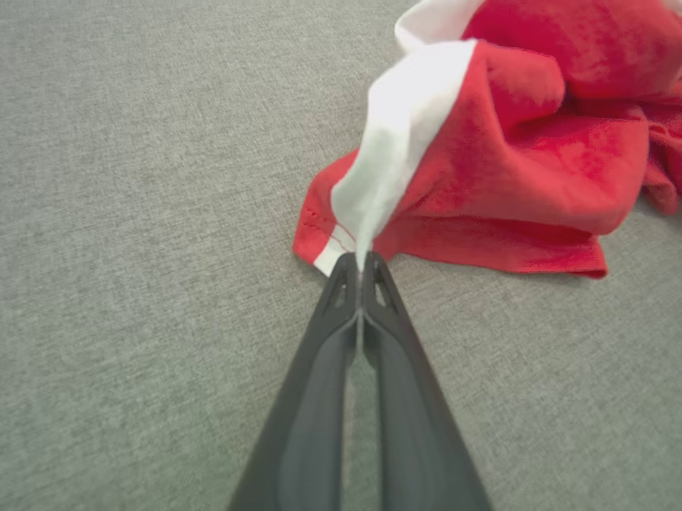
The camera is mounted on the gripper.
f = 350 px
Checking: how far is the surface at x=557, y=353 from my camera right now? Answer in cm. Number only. 12.4
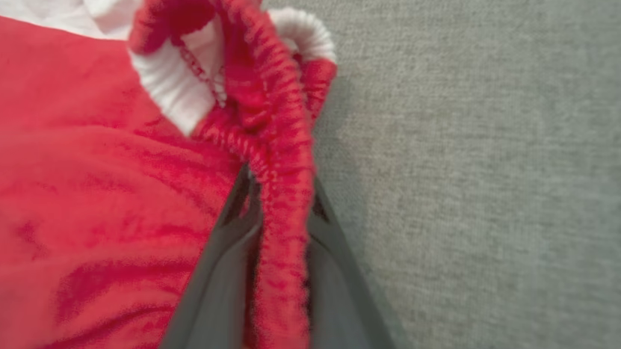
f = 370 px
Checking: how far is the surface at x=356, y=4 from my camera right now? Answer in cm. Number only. 12.6
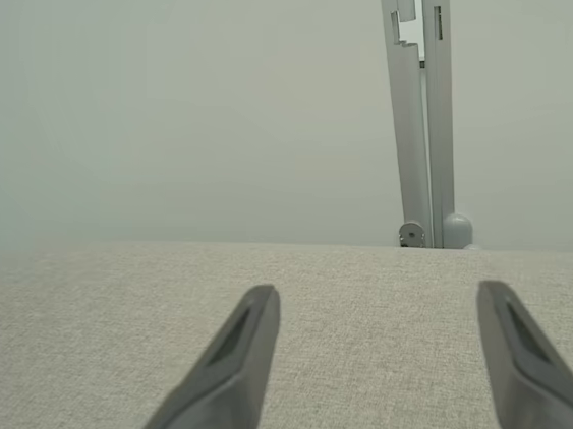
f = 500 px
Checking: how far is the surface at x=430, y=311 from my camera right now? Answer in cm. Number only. 29.1
